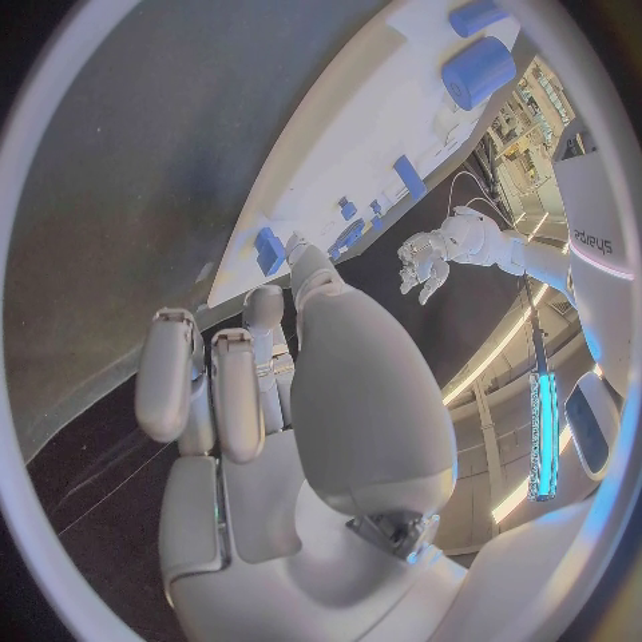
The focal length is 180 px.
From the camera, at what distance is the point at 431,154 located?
188mm

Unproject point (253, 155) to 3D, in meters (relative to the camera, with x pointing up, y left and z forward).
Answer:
(0.067, 0.031, 0.074)

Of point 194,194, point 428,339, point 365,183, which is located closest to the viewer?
point 194,194

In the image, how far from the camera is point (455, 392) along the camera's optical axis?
181.2 cm

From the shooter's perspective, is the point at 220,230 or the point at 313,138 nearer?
the point at 313,138

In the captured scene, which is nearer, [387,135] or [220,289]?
[387,135]

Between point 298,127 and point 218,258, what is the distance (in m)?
0.10

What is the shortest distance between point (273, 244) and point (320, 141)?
0.07m

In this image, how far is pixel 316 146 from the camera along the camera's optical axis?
73mm

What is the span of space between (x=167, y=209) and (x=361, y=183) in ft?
0.48

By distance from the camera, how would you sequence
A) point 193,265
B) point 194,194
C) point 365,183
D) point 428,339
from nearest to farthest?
point 194,194 → point 193,265 → point 365,183 → point 428,339

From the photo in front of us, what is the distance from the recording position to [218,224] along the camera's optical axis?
0.10 metres

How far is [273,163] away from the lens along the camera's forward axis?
0.08 m

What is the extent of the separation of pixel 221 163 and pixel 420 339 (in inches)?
54.04

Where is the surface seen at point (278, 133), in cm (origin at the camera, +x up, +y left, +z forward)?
(7.6, 1.8, 7.2)

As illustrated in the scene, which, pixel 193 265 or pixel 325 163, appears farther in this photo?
pixel 193 265

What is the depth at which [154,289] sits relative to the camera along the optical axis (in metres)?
0.09

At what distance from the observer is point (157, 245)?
7.0cm

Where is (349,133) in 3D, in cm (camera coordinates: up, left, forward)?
(7.9, -1.8, 7.4)

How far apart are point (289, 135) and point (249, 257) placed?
0.10 m

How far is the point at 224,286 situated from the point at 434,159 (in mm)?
355

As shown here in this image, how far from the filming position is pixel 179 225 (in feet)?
0.24

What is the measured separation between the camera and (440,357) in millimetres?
1162
